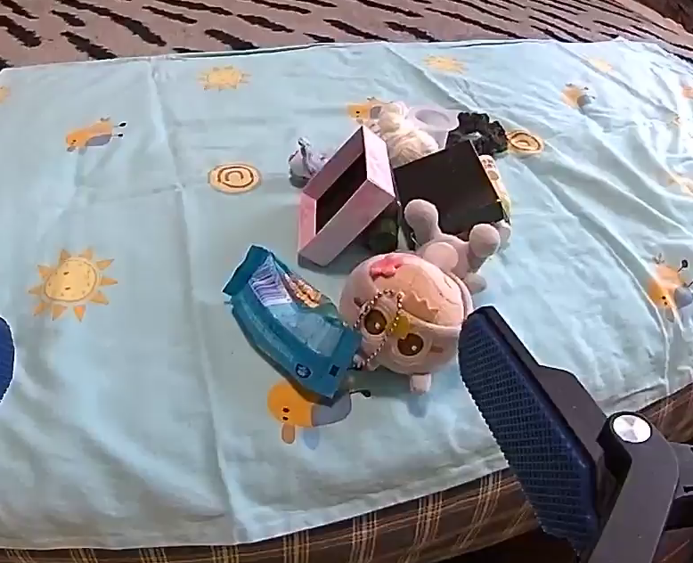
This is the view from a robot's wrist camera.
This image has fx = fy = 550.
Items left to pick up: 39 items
<question>What distance is the blue sheet seen at <150, 211> from the camera at? Give it in inches. No need to be exact.</question>
<answer>That's 16 in.</answer>
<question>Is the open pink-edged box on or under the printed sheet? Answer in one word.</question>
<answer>On</answer>
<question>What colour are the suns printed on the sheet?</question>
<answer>Yellow-orange</answer>
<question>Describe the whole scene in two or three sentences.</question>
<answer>A light blue sheet printed with suns and cartoon animals is spread over a flat surface, with plaid fabric showing beneath its near edge. A small pile of items sits on it, including a plush toy, an open box and a crinkled packet. A dark gripper finger reaches in from the lower right.</answer>
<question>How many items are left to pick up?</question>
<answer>39 items</answer>
